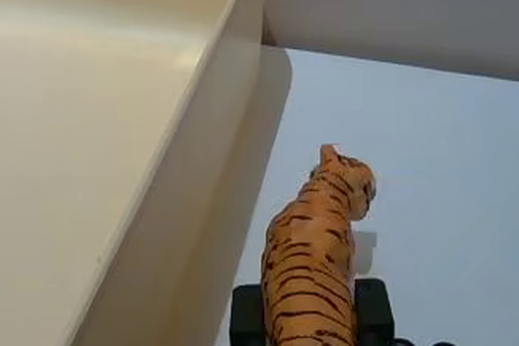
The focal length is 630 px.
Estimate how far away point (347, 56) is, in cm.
31.2
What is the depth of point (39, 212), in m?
0.24
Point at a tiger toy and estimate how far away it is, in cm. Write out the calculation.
Location: (314, 257)
Edges: (261, 286), (352, 291)
Size in the image = sqrt((352 - 261)^2 + (291 - 286)^2) = 91 px
Actual size ≈ 2.4 cm
Depth = focal length * actual size / size in the image = 630 * 2.4 / 91 = 16.6 cm
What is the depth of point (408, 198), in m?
0.25
